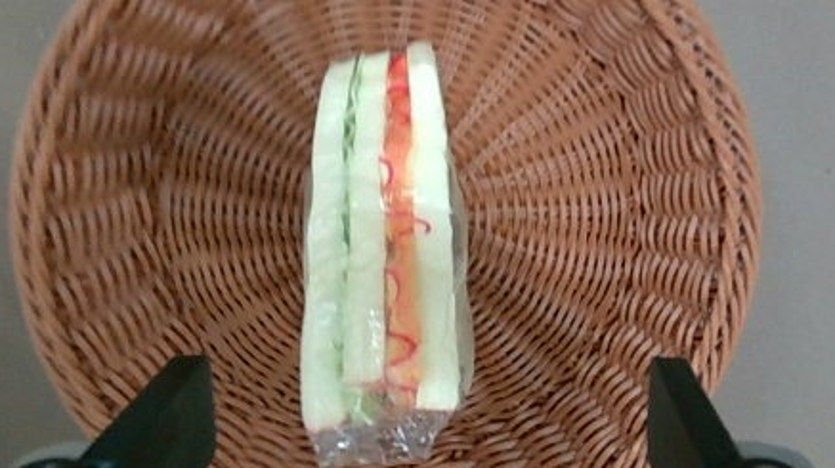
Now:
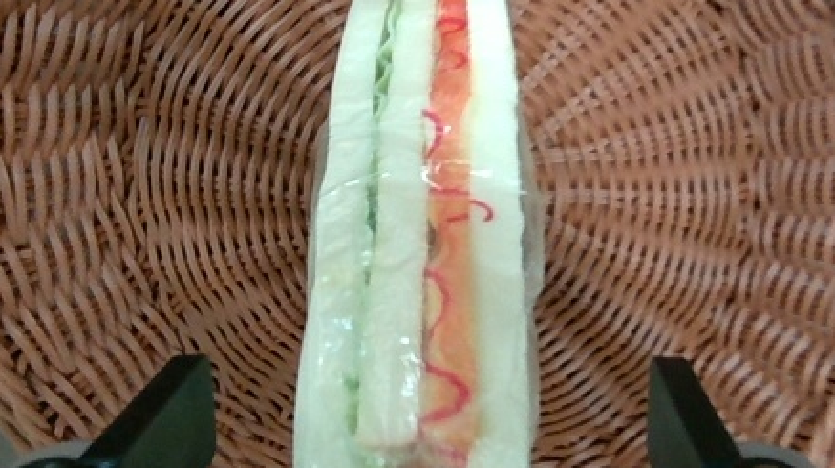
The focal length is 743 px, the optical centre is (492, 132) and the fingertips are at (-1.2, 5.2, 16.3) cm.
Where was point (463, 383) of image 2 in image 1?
[412, 340]
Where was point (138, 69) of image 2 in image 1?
[161, 135]
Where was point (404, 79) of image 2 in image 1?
[364, 135]
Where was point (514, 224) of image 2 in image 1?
[446, 234]
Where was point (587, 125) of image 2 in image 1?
[506, 158]
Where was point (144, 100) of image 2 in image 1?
[166, 158]
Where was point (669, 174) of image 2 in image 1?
[572, 192]
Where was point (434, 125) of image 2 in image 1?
[387, 167]
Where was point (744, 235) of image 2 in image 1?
[634, 236]
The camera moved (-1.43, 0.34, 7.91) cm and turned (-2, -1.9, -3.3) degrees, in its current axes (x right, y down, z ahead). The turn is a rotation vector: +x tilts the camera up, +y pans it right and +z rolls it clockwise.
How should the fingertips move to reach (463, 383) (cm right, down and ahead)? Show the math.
Same point in image 1: (412, 340)
Lens distortion: small
Corrected for the turn = (412, 340) rotated by (2, 1.9, 3.3) degrees = (426, 308)
Shift in y = 308 - 383 = -75 px
Pixels from centre = 308 - 132 = 176 px
Depth = (focal length * move down - pixels from centre * move ahead) / shift = (743 * 0.34 - 176 * 7.91) / (-75) = (252.62 - 1392.16) / (-75) = -1139.54 / (-75) = 15.2 cm
Right of the camera = (x - centre x) * depth / focal length = (463 - 492) * 15.2 / 743 = -0.6 cm
Down from the camera = (y - centre y) * depth / focal length = (383 - 132) * 15.2 / 743 = 5.1 cm
Offset = (right, down, depth) - fingertips = (-0.6, 5.1, 15.2) - (-1.2, 5.2, 16.3) = (0.6, -0.1, -1.1) cm
If I closed now, would that point be between the fingertips? yes
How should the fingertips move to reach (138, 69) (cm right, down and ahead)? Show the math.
Same point in image 1: (161, 135)
Lens distortion: small
Corrected for the turn = (161, 135) rotated by (2, 1.9, 3.3) degrees = (191, 91)
Shift in x = 191 - 138 = 53 px
Pixels from centre = 191 - 492 = -301 px
Depth = (focal length * move right - pixels from centre * move ahead) / shift = (743 * (-1.43) - (-301) * 7.91) / 53 = (-1062.49 - (-2380.91)) / 53 = 1318.42 / 53 = 24.9 cm
Right of the camera = (x - centre x) * depth / focal length = (138 - 492) * 24.9 / 743 = -11.9 cm
Down from the camera = (y - centre y) * depth / focal length = (69 - 132) * 24.9 / 743 = -2.1 cm
Offset = (right, down, depth) - fingertips = (-11.9, -2.1, 24.9) - (-1.2, 5.2, 16.3) = (-10.7, -7.3, 8.6) cm
If I closed now, would that point be between the fingertips? no
